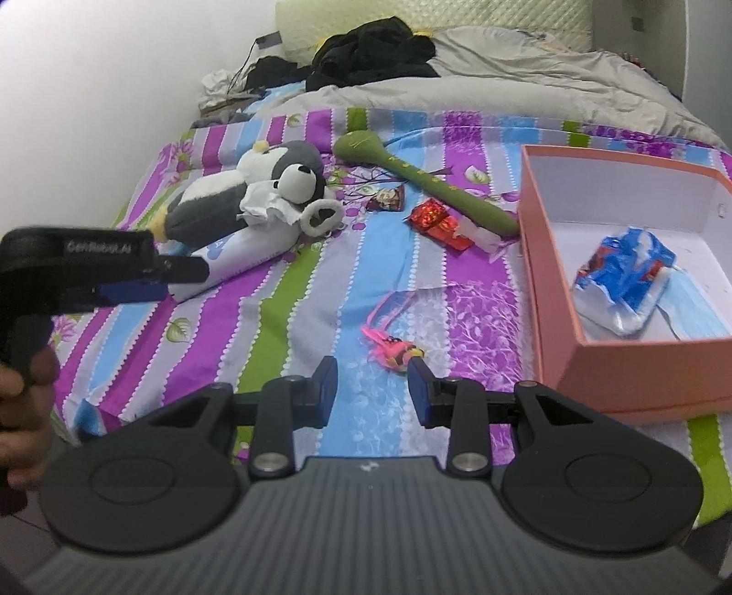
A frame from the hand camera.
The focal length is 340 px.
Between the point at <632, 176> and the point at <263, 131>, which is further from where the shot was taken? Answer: point at <263, 131>
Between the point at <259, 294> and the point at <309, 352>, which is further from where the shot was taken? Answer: point at <259, 294>
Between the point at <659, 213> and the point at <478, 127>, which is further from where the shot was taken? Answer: point at <478, 127>
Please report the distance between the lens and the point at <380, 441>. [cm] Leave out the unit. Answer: 26.7
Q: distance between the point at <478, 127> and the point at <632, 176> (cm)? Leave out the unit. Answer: 33.7
